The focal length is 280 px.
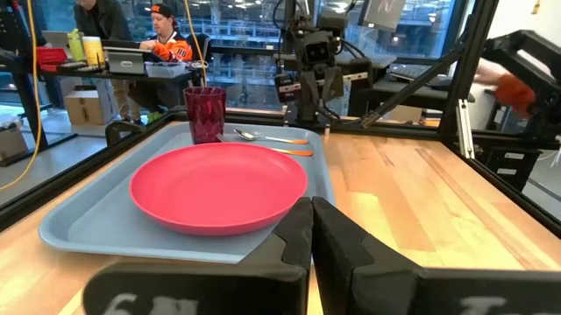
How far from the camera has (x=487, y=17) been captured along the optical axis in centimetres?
64.0

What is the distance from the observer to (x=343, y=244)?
68mm

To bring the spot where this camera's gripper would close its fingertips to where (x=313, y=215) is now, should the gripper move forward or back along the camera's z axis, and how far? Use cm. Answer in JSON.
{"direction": "back", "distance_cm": 2.2}

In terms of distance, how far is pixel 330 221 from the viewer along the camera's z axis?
0.08 meters

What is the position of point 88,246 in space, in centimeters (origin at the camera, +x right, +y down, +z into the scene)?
(-20.6, 9.1, 29.6)

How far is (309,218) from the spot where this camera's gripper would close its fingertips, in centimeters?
2.5

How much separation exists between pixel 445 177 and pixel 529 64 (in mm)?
406

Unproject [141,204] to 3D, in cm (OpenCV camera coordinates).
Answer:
(-18.4, 5.7, 36.7)

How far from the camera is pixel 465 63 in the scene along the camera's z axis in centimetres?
68.4

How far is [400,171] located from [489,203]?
0.524 feet

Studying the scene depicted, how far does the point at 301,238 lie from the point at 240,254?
285 mm

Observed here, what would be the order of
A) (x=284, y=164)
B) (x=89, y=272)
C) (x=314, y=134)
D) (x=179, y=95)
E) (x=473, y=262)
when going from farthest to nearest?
(x=179, y=95), (x=314, y=134), (x=284, y=164), (x=473, y=262), (x=89, y=272)

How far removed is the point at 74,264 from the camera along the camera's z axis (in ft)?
0.98

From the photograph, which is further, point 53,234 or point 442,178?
point 442,178

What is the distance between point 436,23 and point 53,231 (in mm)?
3839

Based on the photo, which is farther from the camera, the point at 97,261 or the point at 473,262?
the point at 473,262

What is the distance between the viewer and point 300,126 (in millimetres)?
760

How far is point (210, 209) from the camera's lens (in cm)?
40.8

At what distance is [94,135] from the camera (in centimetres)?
286.0

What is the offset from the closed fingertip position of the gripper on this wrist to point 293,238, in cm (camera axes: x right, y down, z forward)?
(-0.8, 0.0, -3.9)

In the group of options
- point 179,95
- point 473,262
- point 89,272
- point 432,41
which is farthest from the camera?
point 432,41

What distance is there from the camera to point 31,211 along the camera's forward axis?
37.7 centimetres

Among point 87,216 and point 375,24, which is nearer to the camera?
point 87,216

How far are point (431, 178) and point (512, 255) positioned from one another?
20.9 cm

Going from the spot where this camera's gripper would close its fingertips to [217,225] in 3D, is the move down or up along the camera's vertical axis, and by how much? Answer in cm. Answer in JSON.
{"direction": "down", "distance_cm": 5.5}

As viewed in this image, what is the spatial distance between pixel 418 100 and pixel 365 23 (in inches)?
14.01

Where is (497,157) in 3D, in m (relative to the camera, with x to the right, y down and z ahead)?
(0.578, -0.006, 0.757)
